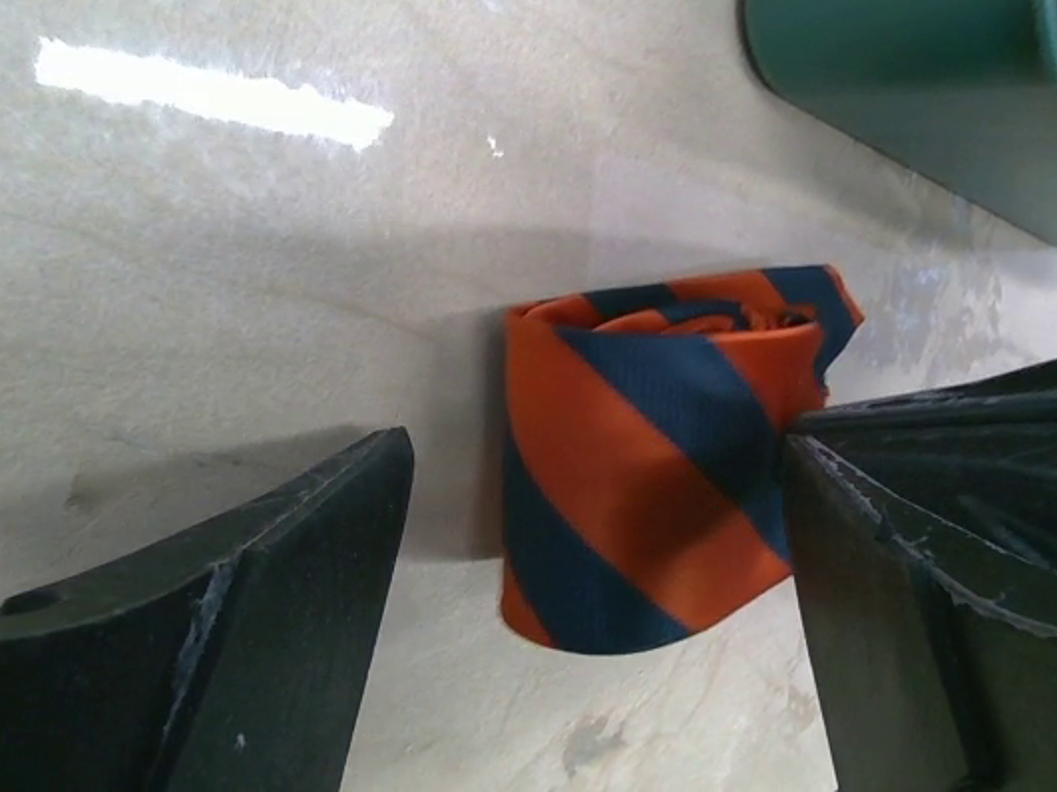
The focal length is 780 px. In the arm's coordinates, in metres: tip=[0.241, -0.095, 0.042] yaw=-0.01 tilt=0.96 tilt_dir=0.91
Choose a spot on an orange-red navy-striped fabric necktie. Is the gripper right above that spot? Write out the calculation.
Orange-red navy-striped fabric necktie: at (655, 395)
Going straight down, the gripper lands at: (593, 448)
Error right in the picture ≈ 0.006 m
Error up in the picture ≈ 0.011 m
Picture right, in the arm's axes = (cos(yaw), sin(yaw)) = (cos(-0.01), sin(-0.01)) = (1.000, -0.010)
Picture up, in the arm's axes = (-sin(yaw), cos(yaw)) = (0.010, 1.000)
Move = error right × picture right + error up × picture up = 0.006 × (1.000, -0.010) + 0.011 × (0.010, 1.000) = (0.006, 0.011) m
New position = tip + move = (0.241, -0.095) + (0.006, 0.011) = (0.247, -0.084) m
Length of the move = √(0.006² + 0.011²) = 0.013 m
Lined up (within 0.02 m)? 0.013 < 0.02, so yes
